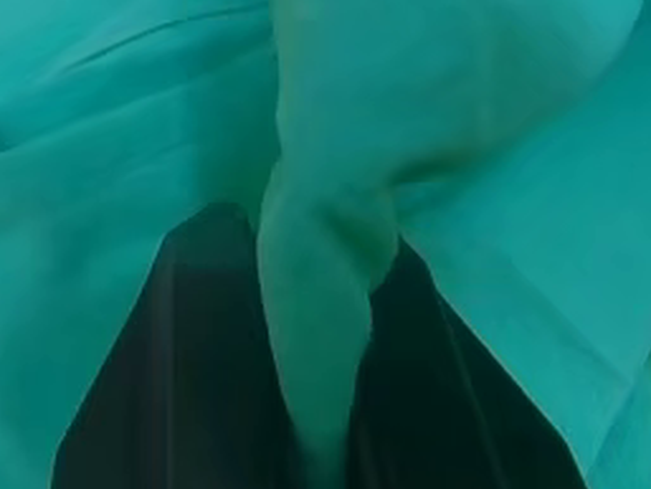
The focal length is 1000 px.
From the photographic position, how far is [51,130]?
108 millimetres

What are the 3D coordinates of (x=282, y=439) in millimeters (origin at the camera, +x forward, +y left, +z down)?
(61, 3, 12)

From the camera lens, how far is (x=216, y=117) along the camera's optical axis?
4.16 inches

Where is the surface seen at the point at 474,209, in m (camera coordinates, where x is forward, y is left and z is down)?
(0.104, -0.015, -0.004)

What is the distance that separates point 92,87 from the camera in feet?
0.361

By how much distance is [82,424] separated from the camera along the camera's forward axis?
6.3 cm

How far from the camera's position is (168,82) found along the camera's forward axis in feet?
0.360

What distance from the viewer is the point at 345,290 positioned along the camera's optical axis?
0.067 metres

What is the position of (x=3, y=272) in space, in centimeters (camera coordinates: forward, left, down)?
(10.3, 3.4, 0.3)

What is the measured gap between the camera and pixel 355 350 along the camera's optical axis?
2.61 inches

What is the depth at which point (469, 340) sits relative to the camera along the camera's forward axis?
6.8 cm

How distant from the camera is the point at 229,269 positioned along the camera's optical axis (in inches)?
2.63
